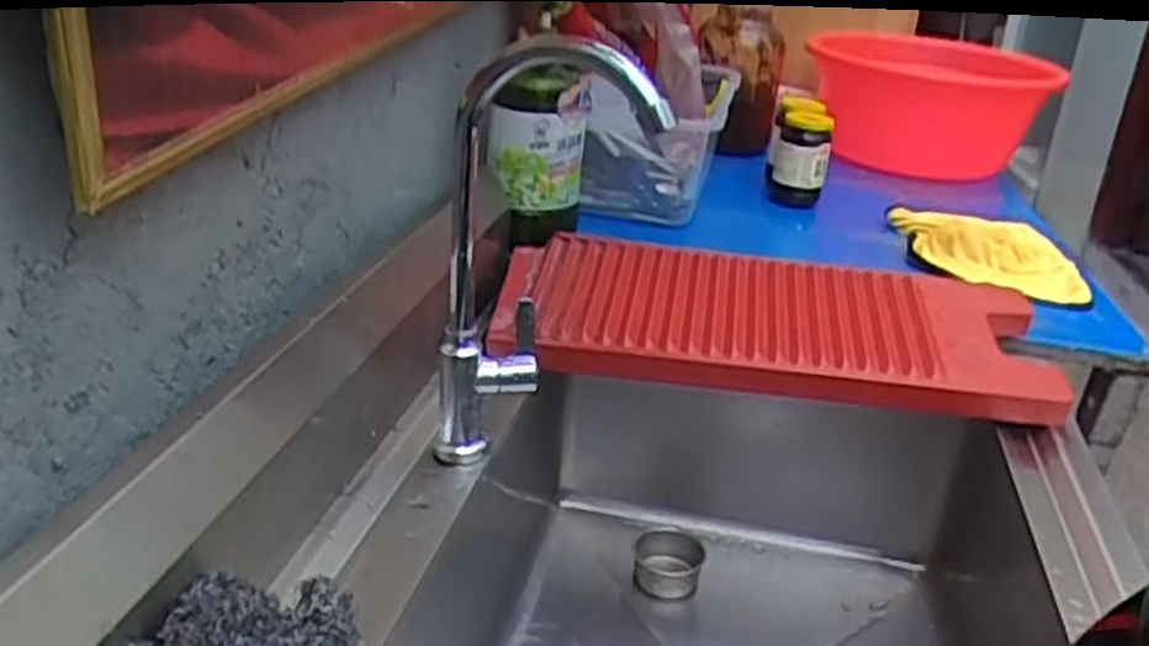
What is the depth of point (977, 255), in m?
1.172
